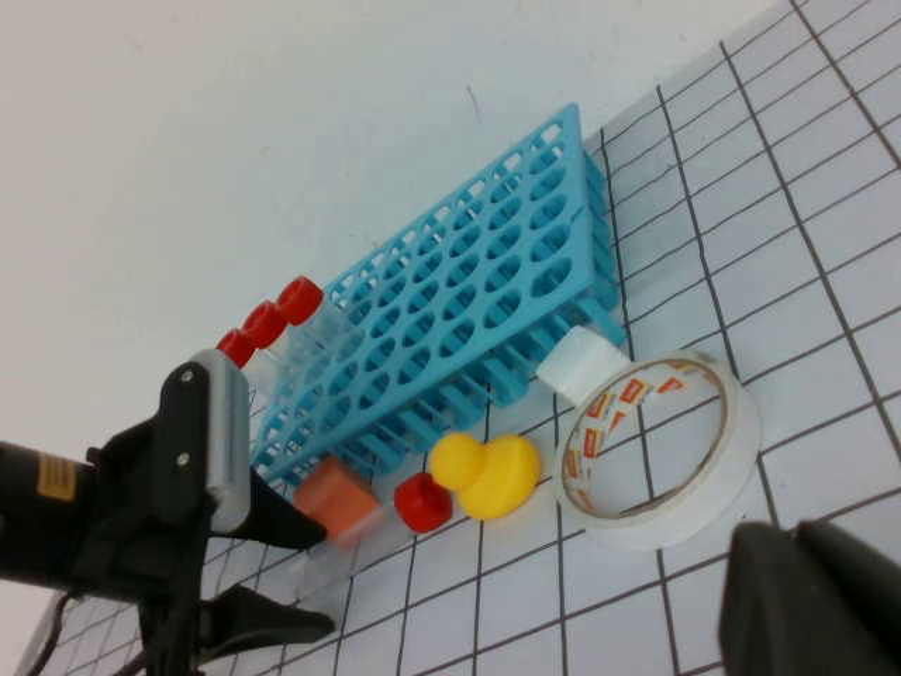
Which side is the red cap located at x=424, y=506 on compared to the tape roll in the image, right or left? left
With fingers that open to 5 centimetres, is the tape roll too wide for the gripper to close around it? yes
